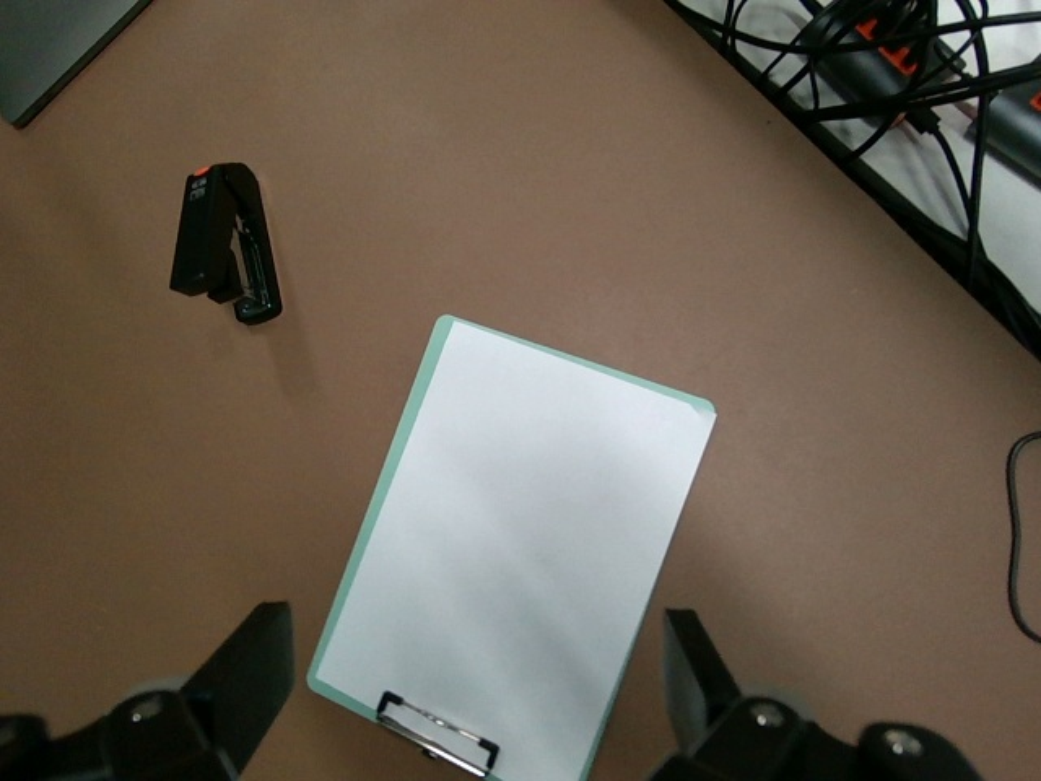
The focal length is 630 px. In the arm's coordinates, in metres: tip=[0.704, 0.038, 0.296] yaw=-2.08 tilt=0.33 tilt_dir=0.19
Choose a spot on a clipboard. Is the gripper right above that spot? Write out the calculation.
Clipboard: at (490, 606)
Spot straight below the gripper: (596, 530)
Offset right in the image ≈ -0.079 m
Offset up in the image ≈ -0.056 m
Image right, in the arm's axes = (cos(yaw), sin(yaw)) = (cos(-2.08), sin(-2.08)) = (-0.487, -0.873)
Image up, in the arm's axes = (-sin(yaw), cos(yaw)) = (0.873, -0.487)
Move = offset right × image right + offset up × image up = -0.079 × (-0.487, -0.873) + (-0.056) × (0.873, -0.487) = (-0.010, 0.096) m
New position = tip + move = (0.704, 0.038) + (-0.010, 0.096) = (0.694, 0.134) m
Length of the move = √((-0.010)² + 0.096²) = 0.097 m
Lined up (within 0.02 m)? 0.097 ≥ 0.02, so no
